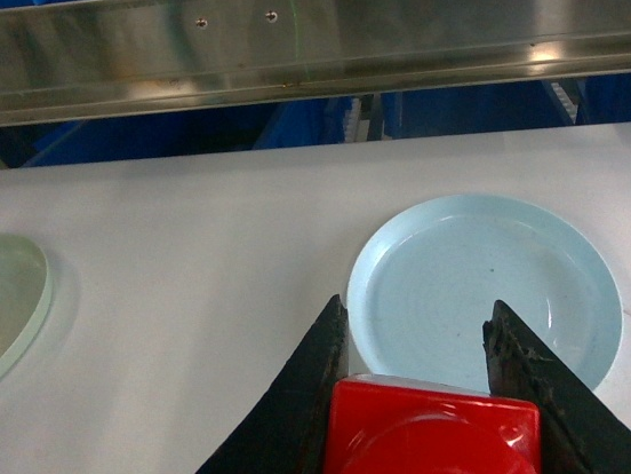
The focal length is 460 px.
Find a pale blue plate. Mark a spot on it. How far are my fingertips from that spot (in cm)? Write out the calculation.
Where the fingertips would meet: pixel (414, 311), depth ≈ 10.1 cm
Pale blue plate: pixel (430, 274), depth ≈ 35.0 cm
Forward = object depth - fingertip depth = 35.0 - 10.1 = 24.9 cm
Right of the fingertips ≈ 3.4 cm
Down from the fingertips ≈ 2.8 cm
Distance = √(forward² + right² + down²) = √(24.9² + 3.4² + 2.8²) = 25.3 cm
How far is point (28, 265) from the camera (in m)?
0.403
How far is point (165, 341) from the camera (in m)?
0.343
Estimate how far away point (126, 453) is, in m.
0.291
